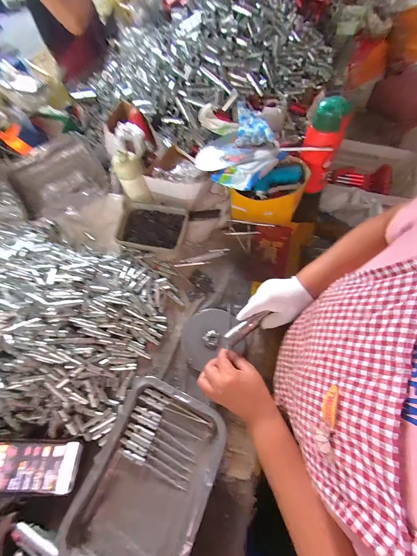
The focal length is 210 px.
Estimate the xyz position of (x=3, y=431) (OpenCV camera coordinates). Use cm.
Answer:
(-36.6, 27.4, 37.6)

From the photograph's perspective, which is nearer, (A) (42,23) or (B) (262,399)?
(B) (262,399)

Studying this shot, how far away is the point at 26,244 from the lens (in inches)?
21.09

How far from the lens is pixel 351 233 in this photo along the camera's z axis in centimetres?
39.6

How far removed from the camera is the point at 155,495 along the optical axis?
1.092 feet

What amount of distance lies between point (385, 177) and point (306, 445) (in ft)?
5.324

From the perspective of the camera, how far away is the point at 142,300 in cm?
46.8

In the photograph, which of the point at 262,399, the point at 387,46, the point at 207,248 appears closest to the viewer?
the point at 262,399

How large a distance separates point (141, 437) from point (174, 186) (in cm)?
54.2

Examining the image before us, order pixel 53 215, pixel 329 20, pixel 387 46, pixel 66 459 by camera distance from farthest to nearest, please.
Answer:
pixel 387 46
pixel 329 20
pixel 53 215
pixel 66 459

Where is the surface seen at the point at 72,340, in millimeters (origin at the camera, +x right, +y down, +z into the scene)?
(-263, 121, 408)

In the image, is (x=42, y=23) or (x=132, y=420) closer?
(x=132, y=420)

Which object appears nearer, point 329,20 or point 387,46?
point 329,20

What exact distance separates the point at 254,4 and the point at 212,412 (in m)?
1.242

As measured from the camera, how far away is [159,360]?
1.421 ft

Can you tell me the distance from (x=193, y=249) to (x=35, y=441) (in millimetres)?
472

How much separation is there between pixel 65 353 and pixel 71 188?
17.81 inches

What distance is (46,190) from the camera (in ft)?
1.998

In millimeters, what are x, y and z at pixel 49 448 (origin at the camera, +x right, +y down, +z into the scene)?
(-274, 295, 364)

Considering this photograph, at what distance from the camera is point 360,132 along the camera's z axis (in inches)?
45.81

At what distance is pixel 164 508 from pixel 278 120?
89.5cm

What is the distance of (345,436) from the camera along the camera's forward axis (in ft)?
0.659

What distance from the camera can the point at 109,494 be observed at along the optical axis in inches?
13.46
